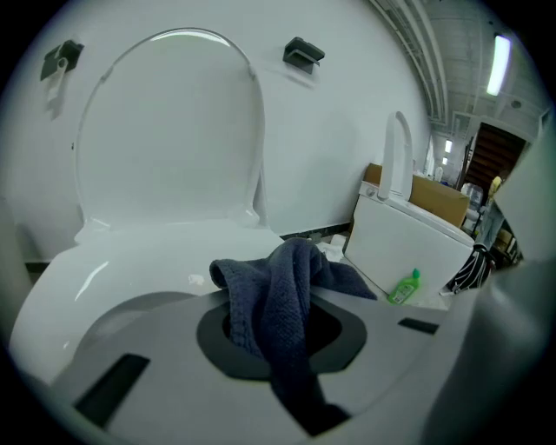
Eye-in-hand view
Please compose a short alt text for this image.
A gripper holds a dark blue cloth in front of a white toilet with a raised lid.

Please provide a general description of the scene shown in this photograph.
The photograph shows a white toilet with its lid raised against a plain white wall, viewed through a wide-angle lens. A dark blue cloth is held in the foreground, and a second white toilet-like fixture stands to the right with a cardboard box behind it and a green bottle beside it. Further back, the room opens into a space with exposed pipes and bright ceiling lights.

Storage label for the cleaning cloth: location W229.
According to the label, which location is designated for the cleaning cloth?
The designated location is W229.

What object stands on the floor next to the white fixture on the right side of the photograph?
A green bottle

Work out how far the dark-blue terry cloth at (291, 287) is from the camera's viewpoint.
7.4 cm

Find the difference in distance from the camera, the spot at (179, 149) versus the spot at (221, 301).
9.3 cm

